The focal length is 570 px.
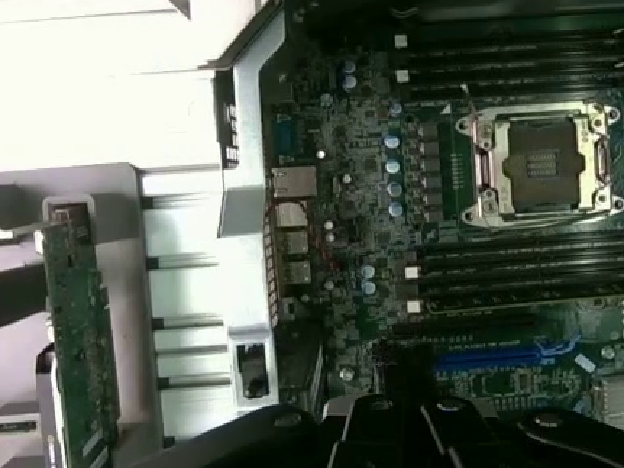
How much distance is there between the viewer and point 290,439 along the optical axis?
99mm

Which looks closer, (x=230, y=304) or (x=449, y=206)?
(x=230, y=304)

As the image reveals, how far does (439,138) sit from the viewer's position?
1.114 ft

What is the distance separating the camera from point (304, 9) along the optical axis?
11.22 inches

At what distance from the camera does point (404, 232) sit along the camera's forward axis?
1.140ft

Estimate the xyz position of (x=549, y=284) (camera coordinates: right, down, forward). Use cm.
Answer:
(14.7, 3.1, 34.1)

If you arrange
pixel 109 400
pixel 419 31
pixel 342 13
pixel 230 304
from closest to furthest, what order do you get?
pixel 230 304
pixel 342 13
pixel 419 31
pixel 109 400

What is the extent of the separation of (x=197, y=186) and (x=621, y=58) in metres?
0.276

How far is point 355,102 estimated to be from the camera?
343 millimetres

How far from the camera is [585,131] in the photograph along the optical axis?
1.075ft

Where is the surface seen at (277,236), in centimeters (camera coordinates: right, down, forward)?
(-1.9, 0.1, 33.0)

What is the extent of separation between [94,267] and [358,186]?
16.2 cm

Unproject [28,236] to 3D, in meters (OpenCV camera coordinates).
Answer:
(-0.180, 0.001, 0.382)

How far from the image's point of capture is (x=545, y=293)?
33.8 centimetres

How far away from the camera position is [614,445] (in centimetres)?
9.2

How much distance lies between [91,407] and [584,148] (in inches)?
12.75

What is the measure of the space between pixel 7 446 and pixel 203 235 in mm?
186

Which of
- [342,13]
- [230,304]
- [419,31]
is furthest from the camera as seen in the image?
[419,31]

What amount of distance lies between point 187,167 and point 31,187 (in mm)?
100

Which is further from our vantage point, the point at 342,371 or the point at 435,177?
the point at 342,371

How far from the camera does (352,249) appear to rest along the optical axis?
0.352 meters

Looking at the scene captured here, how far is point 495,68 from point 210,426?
0.960 ft
